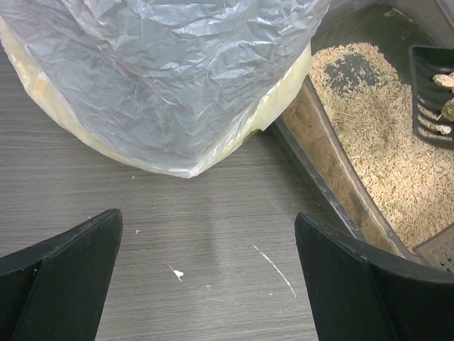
Operator: Given the gripper's current pointing direction, how far ahead of the fingertips is the crinkled white bag located at (162, 83)? No need to be exact.
Robot: 0.05 m forward.
Operator: Relative to the TCP, is the black slotted scoop located at (429, 61) off to the right?
Robot: Yes
Operator: How far forward until the jaws are level with the black slotted scoop located at (429, 61)? No need to be exact.
Robot: 0.18 m forward.
Operator: Am I to the right of the crinkled white bag located at (162, 83), meaning I should slide left?
Robot: Yes
